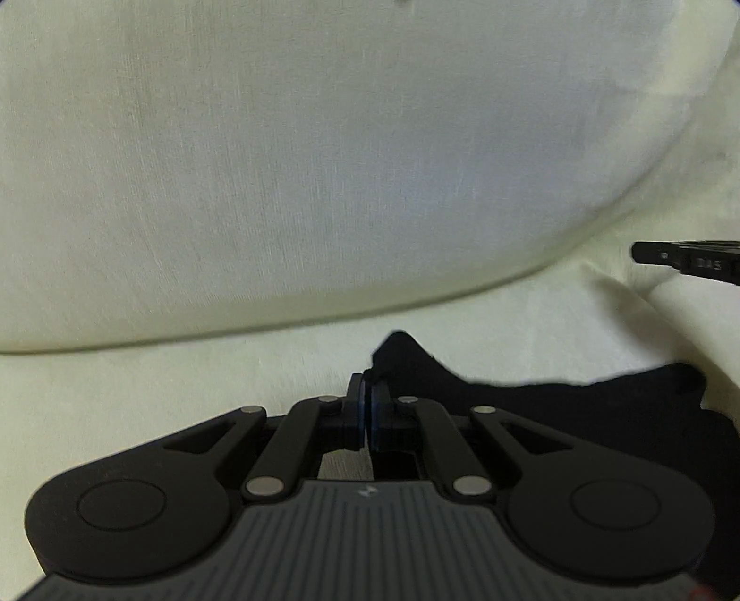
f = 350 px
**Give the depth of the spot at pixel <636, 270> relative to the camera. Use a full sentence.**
The photo places the spot at pixel <636, 270> at a depth of 270mm.

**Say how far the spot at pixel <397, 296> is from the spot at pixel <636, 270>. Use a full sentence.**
In the real scene, the spot at pixel <397, 296> and the spot at pixel <636, 270> are separated by 243mm, point to point.

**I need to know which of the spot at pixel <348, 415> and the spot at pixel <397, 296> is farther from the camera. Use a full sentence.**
Between the spot at pixel <348, 415> and the spot at pixel <397, 296>, the more distant from the lens is the spot at pixel <397, 296>.

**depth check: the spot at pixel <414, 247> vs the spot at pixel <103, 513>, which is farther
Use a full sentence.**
Out of the spot at pixel <414, 247> and the spot at pixel <103, 513>, the one further from the camera is the spot at pixel <414, 247>.

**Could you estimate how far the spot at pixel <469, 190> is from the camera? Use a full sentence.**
In camera coordinates, the spot at pixel <469, 190> has a depth of 197mm.

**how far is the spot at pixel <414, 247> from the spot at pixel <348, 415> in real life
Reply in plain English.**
Straight-line distance, the spot at pixel <348, 415> to the spot at pixel <414, 247>: 136mm.

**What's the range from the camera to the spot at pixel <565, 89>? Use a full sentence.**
From the viewpoint of this photo, the spot at pixel <565, 89> is 161mm away.

